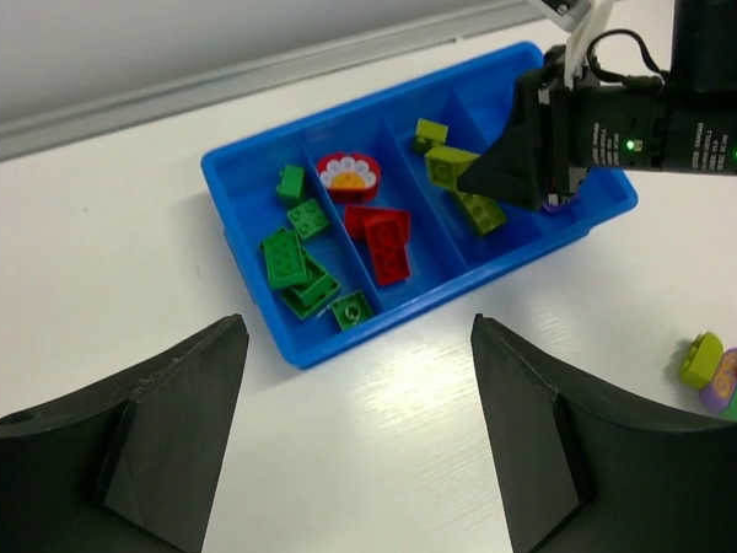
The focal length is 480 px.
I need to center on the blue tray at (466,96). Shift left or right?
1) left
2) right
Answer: 2) right
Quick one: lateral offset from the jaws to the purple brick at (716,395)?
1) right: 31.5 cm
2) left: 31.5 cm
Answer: 1) right: 31.5 cm
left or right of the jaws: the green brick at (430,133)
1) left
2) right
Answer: 2) right
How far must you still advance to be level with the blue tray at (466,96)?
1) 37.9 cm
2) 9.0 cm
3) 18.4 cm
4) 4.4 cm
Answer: 1) 37.9 cm
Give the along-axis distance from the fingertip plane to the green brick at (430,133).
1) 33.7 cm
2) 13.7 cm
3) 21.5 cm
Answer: 1) 33.7 cm
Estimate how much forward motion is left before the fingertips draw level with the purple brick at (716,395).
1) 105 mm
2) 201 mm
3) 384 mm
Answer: 1) 105 mm
